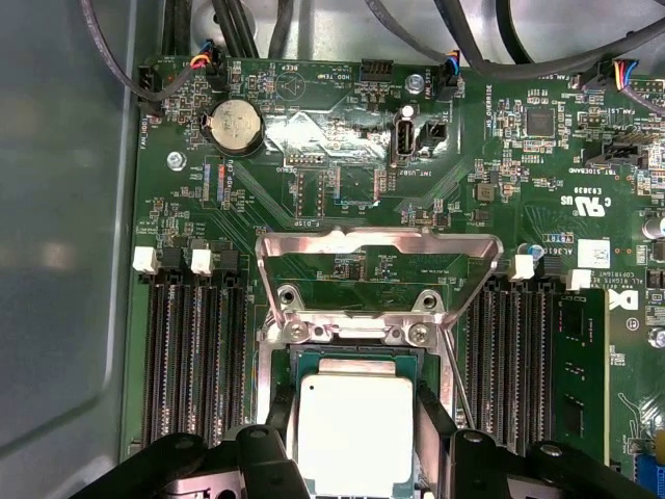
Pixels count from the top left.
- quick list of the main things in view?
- circuit board, processor and socket frame, memory slots, coin battery, cables, black gripper
- Which one is less deep in the scene, the surface at (552, 306) or the surface at (26, 165)? Use a full sentence.
- Depth-wise, of the surface at (552, 306) and the surface at (26, 165), the nearer is the surface at (26, 165).
- Distance of the point at pixel (378, 244) from the lens? Use a full sentence.
- The camera's distance to the point at pixel (378, 244) comes out to 0.16 m.
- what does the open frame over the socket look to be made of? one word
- metal
- In this image, which is closer: the surface at (411, 325) or the surface at (591, 482)? Use a full sentence.
- Comparing the surface at (411, 325) and the surface at (591, 482), the smaller distance from the camera belongs to the surface at (591, 482).
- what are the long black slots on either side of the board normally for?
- They hold memory modules.
